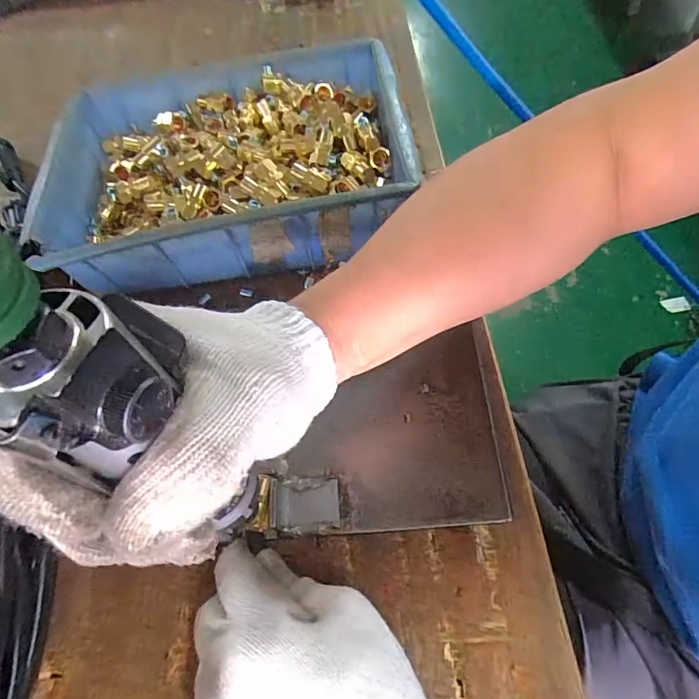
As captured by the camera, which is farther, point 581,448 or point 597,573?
point 581,448

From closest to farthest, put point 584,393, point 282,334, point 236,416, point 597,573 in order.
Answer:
1. point 236,416
2. point 282,334
3. point 597,573
4. point 584,393

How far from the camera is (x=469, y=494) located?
0.282m

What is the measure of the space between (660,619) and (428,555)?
20.1 centimetres

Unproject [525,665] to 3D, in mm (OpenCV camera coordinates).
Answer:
(97, 174, 250)

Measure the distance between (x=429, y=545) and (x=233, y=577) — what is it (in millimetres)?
123

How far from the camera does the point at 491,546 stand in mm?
282

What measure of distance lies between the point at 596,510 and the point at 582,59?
6.087 ft

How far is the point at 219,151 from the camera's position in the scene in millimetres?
393

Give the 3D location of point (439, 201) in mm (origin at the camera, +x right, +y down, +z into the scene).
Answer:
(50, -83, 253)

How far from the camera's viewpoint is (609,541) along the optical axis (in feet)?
1.251

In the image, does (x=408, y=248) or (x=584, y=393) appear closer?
(x=408, y=248)

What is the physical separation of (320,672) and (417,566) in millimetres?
104

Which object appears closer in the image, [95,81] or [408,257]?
[408,257]

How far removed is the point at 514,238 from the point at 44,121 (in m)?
0.677

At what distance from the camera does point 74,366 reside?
0.351ft

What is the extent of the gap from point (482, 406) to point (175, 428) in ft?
0.755

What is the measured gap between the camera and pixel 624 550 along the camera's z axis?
0.372 metres

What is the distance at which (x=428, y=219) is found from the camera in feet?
0.832

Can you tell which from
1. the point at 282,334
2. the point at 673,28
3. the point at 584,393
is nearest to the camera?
the point at 282,334

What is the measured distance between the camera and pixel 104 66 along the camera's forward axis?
61.5 centimetres

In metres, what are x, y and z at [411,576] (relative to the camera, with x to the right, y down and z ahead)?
(0.038, 0.138, 0.276)

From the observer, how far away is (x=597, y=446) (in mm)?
435
